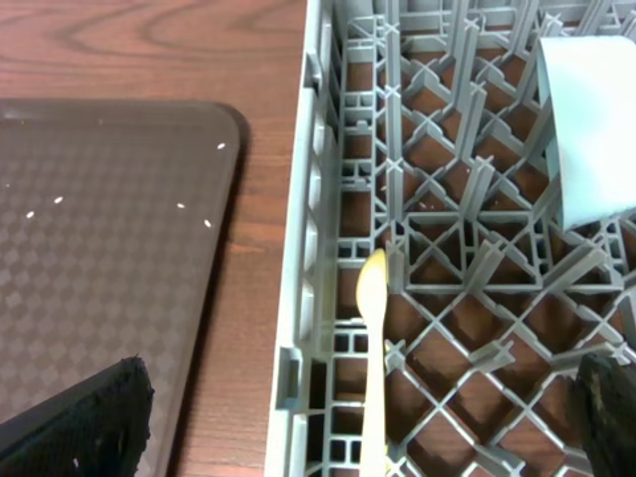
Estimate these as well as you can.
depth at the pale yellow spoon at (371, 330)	0.278 m
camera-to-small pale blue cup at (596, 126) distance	0.204 m
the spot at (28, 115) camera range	0.438 m
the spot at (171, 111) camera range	0.405 m
